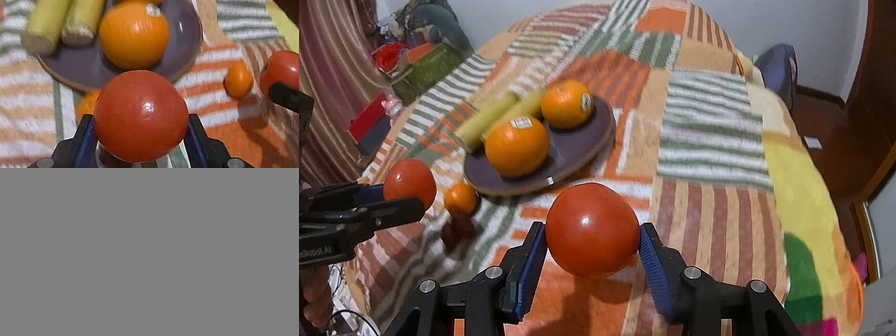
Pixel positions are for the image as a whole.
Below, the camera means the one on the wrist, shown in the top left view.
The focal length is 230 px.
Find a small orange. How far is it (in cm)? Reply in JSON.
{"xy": [239, 79], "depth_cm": 22.4}
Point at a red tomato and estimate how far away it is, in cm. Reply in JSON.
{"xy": [140, 116], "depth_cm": 9.4}
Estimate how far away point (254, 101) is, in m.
0.237
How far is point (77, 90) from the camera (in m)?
0.204
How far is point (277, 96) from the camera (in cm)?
16.2
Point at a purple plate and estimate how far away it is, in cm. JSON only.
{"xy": [179, 45], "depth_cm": 24.9}
